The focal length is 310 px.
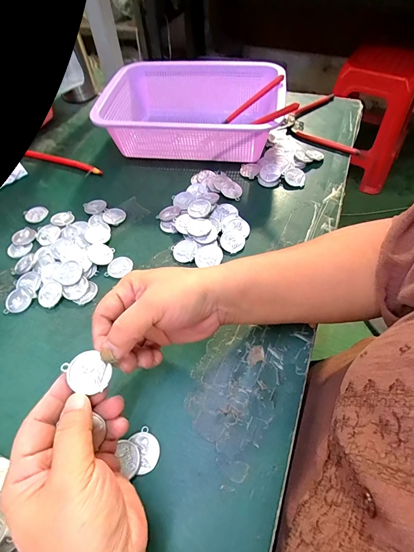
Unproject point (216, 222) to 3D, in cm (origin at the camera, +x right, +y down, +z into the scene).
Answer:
(1.1, -6.6, 38.1)

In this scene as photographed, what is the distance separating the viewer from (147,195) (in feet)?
1.421

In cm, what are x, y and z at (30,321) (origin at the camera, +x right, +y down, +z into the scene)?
(-18.8, 4.9, 32.8)

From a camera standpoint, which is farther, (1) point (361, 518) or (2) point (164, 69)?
(2) point (164, 69)

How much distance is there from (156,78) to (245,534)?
0.601 m

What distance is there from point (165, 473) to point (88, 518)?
97mm

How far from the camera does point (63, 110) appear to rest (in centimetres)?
56.7

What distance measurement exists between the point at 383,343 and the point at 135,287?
0.186 m

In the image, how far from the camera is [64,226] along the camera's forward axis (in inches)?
15.54

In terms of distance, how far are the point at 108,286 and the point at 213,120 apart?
0.384 m

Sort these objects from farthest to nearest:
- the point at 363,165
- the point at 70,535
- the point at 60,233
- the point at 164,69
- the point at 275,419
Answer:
1. the point at 363,165
2. the point at 164,69
3. the point at 60,233
4. the point at 275,419
5. the point at 70,535

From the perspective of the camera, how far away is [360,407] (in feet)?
0.652

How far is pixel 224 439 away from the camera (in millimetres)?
255

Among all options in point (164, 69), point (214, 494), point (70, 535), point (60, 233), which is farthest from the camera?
point (164, 69)

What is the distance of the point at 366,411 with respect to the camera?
19.3 centimetres

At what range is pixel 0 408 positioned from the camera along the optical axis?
0.280 meters

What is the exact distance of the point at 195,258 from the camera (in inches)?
14.06

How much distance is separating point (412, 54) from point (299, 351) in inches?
64.57

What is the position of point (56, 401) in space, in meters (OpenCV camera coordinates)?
(-0.101, 0.083, 0.206)

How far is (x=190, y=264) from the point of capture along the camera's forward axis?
35.7 cm

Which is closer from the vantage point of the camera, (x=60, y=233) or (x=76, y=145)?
(x=60, y=233)

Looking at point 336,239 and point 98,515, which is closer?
point 98,515

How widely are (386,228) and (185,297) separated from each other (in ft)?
0.645
